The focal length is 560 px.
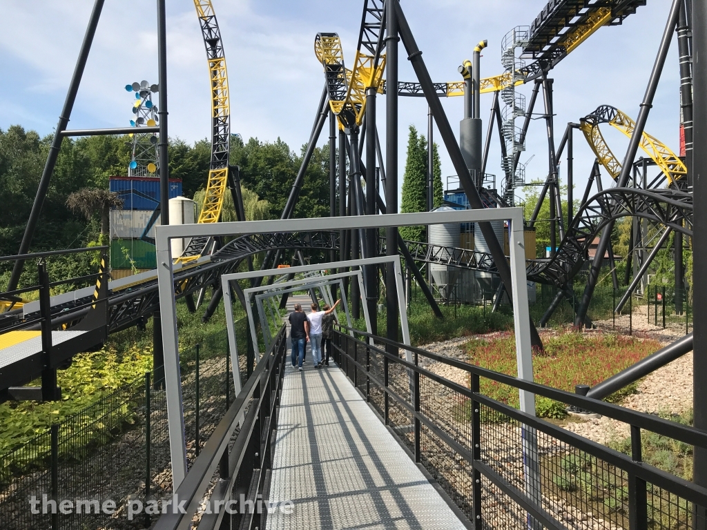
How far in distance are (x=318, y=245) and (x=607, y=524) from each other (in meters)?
22.5

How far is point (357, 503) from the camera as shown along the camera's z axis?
12.7 ft

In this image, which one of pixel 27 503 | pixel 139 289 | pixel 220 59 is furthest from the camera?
pixel 220 59

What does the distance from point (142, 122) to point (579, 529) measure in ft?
106

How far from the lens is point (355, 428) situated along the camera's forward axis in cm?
608

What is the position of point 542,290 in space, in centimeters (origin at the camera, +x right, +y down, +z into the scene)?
(842, 115, 2491)

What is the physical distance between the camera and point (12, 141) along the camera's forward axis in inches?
1916

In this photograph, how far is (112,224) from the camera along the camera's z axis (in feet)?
110

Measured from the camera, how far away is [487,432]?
12.6 feet

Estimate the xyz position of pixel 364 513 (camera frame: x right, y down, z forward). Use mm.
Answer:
(70, 1634, 3678)

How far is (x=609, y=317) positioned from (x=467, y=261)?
356 inches

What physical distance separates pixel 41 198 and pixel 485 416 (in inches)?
389

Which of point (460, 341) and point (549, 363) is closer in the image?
point (549, 363)

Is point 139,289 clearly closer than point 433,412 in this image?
No

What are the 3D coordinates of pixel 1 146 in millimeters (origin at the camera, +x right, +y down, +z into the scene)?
(-28641, -9622, 45406)

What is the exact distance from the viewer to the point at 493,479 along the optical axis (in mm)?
3045

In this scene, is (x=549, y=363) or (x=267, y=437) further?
(x=549, y=363)

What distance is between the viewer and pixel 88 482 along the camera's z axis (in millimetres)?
5184

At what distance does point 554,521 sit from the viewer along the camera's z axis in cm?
241

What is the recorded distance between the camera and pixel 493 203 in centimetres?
3000

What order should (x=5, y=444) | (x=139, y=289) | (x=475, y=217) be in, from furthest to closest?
1. (x=139, y=289)
2. (x=5, y=444)
3. (x=475, y=217)

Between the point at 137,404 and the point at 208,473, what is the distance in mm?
5090

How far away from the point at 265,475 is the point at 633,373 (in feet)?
13.3
